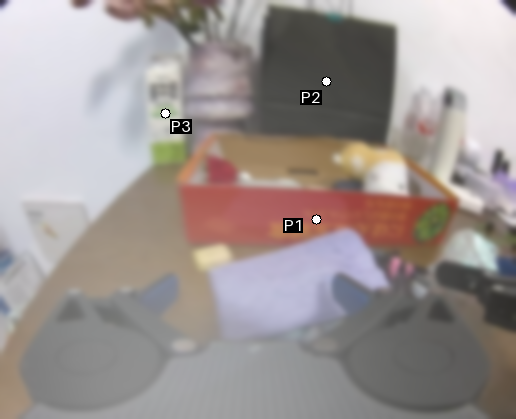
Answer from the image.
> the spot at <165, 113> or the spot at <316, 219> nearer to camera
spot at <316, 219>
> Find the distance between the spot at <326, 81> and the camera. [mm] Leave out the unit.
379
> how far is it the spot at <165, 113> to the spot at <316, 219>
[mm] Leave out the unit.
370
